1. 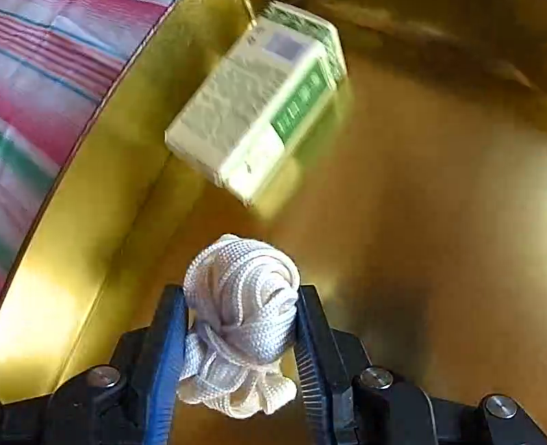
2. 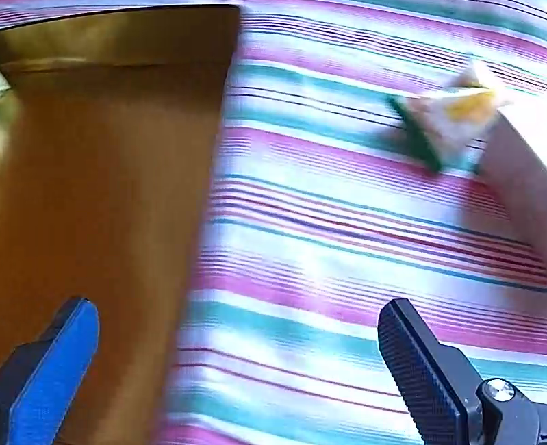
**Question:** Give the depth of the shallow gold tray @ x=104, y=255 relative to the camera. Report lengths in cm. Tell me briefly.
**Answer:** Roughly 22.7 cm.

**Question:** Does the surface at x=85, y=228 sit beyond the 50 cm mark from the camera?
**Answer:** Nope.

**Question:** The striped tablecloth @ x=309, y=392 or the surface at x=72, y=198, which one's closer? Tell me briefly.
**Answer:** The striped tablecloth @ x=309, y=392.

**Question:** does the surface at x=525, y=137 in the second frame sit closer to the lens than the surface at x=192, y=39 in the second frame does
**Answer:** Yep.

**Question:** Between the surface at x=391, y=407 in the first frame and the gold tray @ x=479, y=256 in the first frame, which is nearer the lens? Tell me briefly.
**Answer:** The nearer one is the surface at x=391, y=407 in the first frame.

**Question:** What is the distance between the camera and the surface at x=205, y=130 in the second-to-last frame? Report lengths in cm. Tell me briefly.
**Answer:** 14.6 cm from the camera.

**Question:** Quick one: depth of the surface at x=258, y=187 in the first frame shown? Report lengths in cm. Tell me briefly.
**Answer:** Somewhere near 16.5 cm.

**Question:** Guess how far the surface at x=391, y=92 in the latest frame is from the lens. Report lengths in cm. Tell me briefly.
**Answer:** Maybe 29.6 cm.

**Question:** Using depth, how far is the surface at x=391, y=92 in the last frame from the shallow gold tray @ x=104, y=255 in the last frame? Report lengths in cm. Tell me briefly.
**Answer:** Close to 22.8 cm.

